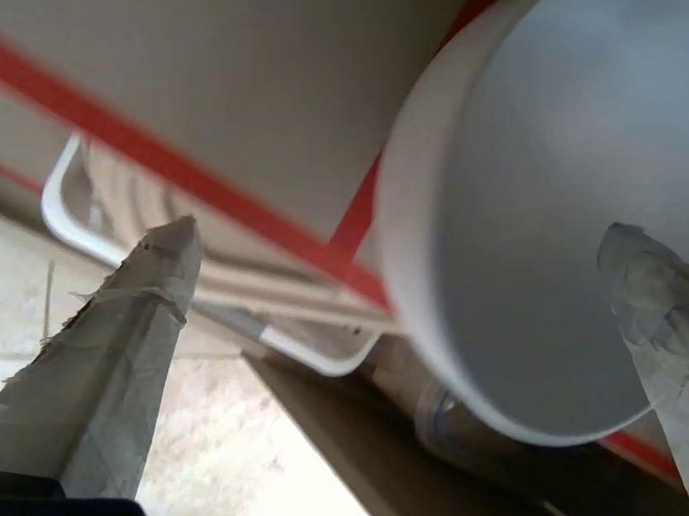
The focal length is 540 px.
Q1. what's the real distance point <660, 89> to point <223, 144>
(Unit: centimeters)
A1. around 12.3 centimeters

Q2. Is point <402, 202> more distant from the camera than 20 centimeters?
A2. no

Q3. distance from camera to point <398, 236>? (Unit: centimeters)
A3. around 11.2 centimeters

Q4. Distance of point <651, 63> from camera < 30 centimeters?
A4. yes

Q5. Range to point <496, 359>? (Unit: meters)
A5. around 0.140 meters

